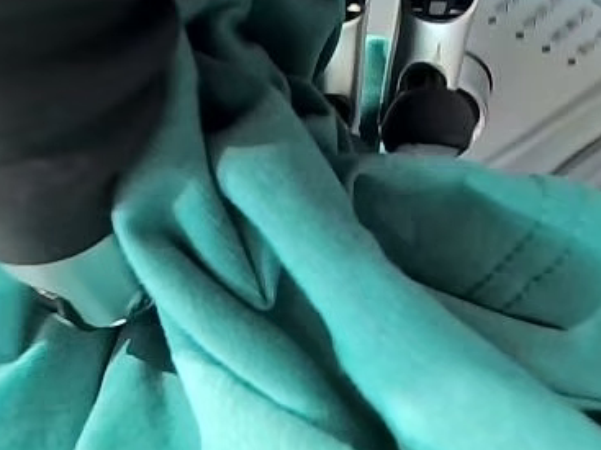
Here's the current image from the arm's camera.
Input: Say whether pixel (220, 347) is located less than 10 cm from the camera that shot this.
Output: Yep
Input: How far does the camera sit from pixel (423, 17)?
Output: 10.5 cm
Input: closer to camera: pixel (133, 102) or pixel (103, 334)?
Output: Pixel (133, 102)
